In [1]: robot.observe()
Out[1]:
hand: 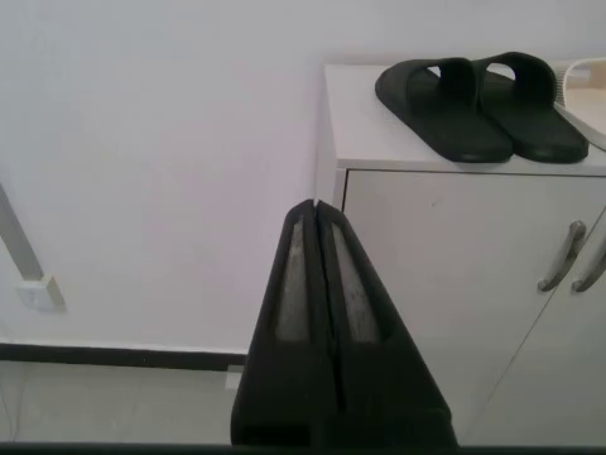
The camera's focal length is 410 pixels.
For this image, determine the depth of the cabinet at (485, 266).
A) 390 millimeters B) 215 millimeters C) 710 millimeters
A
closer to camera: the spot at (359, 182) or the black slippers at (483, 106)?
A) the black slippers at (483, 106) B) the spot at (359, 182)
B
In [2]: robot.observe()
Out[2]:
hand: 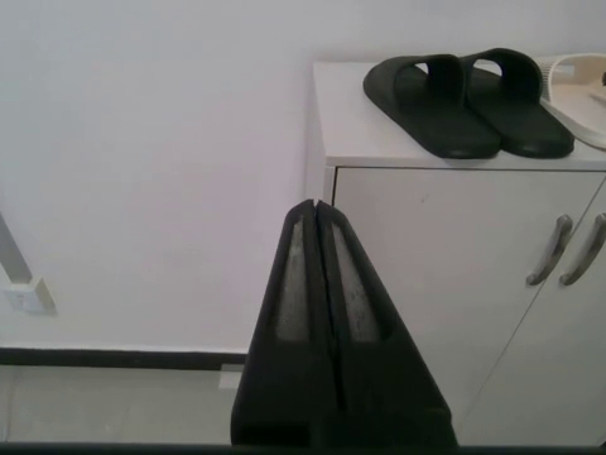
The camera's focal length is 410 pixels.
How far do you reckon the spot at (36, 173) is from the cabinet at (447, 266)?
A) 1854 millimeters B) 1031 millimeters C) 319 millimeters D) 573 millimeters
D
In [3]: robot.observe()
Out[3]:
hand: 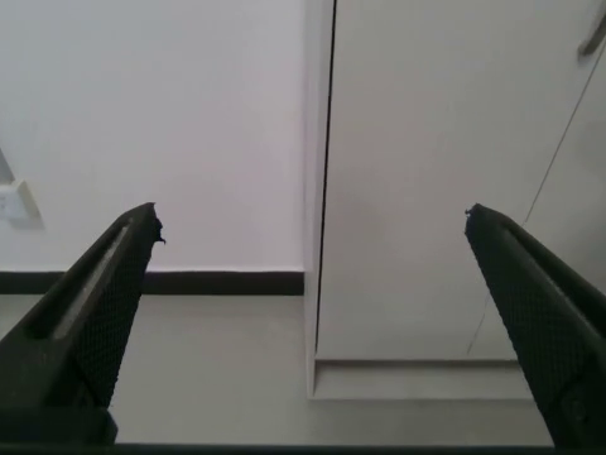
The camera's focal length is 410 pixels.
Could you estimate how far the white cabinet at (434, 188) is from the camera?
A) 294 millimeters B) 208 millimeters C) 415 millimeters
C
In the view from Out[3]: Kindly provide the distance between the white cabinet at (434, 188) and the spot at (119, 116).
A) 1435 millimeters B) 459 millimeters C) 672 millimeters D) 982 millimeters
B
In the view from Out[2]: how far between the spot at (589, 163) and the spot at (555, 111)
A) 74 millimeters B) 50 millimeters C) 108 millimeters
A
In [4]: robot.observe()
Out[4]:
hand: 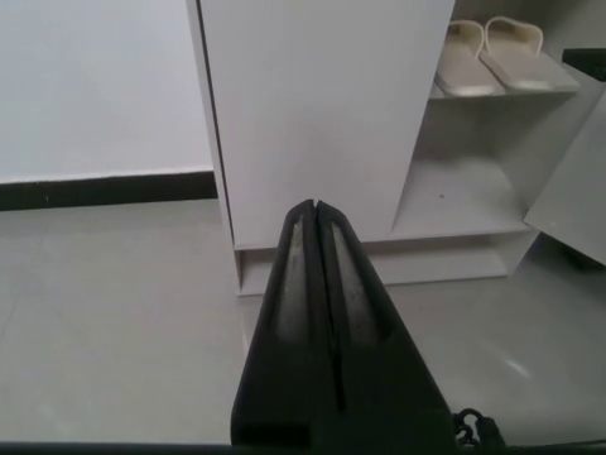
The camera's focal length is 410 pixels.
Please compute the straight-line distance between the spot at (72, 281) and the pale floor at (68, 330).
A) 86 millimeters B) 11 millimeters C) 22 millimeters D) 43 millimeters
A
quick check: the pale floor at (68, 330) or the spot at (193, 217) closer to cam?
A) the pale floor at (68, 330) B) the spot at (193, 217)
A
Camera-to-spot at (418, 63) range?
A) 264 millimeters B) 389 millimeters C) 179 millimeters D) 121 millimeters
B
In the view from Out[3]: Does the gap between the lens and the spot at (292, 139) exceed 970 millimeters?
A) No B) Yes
A
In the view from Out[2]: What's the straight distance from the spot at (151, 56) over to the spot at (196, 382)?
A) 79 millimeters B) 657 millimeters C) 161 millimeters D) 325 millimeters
B
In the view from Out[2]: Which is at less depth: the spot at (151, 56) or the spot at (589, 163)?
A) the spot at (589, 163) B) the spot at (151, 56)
A
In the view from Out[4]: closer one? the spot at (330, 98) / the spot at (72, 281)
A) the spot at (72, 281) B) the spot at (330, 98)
B
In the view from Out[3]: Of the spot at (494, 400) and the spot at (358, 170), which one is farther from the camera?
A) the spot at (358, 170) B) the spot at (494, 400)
B
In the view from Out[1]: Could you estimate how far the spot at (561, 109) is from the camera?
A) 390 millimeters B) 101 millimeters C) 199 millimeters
A
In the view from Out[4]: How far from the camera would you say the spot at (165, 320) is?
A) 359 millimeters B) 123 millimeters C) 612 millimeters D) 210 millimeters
C
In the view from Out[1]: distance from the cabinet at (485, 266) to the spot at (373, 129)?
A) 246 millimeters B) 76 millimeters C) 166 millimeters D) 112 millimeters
C
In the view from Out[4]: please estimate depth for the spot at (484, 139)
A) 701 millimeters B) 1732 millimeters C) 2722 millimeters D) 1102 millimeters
A
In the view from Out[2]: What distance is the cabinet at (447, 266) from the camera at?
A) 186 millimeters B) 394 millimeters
B
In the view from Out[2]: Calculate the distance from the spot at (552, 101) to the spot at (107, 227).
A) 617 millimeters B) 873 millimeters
A
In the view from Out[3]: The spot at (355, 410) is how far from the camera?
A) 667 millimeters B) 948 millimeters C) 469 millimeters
A
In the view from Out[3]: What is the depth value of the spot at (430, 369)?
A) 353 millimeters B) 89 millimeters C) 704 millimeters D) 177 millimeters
C
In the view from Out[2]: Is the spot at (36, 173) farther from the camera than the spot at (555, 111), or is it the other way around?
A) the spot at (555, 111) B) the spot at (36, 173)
B
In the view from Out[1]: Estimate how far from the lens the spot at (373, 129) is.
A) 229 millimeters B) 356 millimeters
B
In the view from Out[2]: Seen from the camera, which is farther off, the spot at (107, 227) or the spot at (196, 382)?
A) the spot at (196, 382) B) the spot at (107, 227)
A
